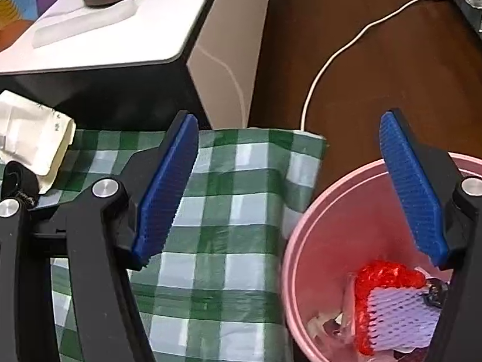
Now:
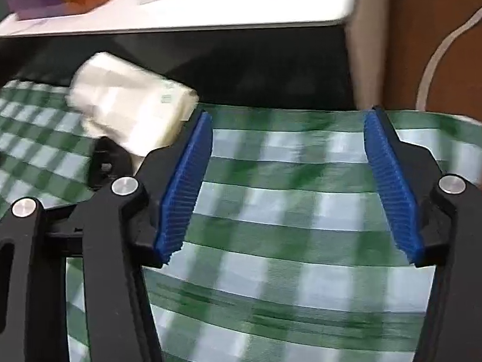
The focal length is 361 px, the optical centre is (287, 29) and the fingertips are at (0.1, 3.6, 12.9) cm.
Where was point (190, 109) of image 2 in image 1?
[71, 135]
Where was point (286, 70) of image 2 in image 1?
[151, 99]
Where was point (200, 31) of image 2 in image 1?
[77, 71]
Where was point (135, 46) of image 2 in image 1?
[32, 84]
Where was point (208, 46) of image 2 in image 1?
[85, 82]
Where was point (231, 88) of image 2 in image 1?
[110, 116]
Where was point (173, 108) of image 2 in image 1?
[62, 134]
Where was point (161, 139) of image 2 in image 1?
[53, 161]
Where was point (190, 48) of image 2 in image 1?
[72, 85]
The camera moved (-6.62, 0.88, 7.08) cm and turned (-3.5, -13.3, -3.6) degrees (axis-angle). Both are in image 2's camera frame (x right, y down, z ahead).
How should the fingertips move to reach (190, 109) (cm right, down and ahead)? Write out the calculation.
Match in image 1: (71, 135)
Lens distortion: too large to triangulate
Depth by eye ≈ 30.2 cm
Right of the camera ≈ -8.5 cm
Down from the camera ≈ 6.9 cm
Offset = (right, down, depth) − fingertips = (-8.5, 6.9, 30.2) − (0.1, 3.6, 12.9) = (-8.6, 3.3, 17.3) cm
Between the fingers? no
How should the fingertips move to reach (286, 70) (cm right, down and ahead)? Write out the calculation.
Match in image 1: (151, 99)
Lens distortion: too large to triangulate
Depth by eye ≈ 30.7 cm
Right of the camera = (x − centre x) × depth ÷ focal length = (286 − 287) × 30.7 ÷ 361 = -0.1 cm
Down from the camera = (y − centre y) × depth ÷ focal length = (70 − 29) × 30.7 ÷ 361 = 3.5 cm
Offset = (right, down, depth) − fingertips = (-0.1, 3.5, 30.7) − (0.1, 3.6, 12.9) = (-0.2, -0.1, 17.8) cm
Between the fingers? no
